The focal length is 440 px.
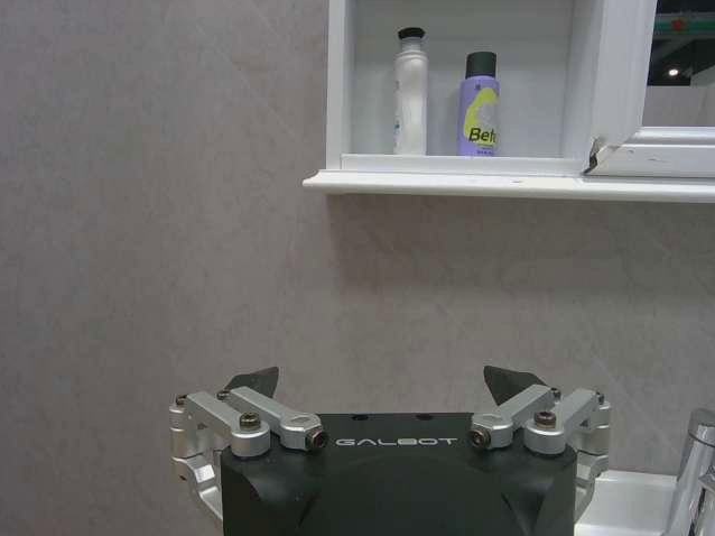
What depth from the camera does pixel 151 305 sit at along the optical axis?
655mm

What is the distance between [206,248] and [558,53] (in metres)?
0.530

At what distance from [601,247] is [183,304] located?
57.6 centimetres

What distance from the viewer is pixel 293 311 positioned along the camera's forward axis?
62.5cm

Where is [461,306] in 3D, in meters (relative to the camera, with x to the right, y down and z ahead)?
(0.138, 0.052, 0.590)

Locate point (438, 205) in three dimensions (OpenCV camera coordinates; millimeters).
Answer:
(105, -81, 576)

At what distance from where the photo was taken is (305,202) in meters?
0.602

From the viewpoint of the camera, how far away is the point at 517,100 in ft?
1.842

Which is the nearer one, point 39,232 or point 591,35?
point 591,35

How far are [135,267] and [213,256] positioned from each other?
0.411 feet

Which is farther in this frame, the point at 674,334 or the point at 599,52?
the point at 674,334

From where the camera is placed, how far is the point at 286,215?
608mm

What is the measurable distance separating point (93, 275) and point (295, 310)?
1.033 feet

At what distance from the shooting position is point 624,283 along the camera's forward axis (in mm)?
555

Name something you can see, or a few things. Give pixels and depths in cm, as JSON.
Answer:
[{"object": "cabinet", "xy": [470, 179], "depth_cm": 45.9}]

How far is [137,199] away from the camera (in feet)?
2.086

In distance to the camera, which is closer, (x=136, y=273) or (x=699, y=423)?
(x=699, y=423)

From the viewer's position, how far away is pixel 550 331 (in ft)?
1.893
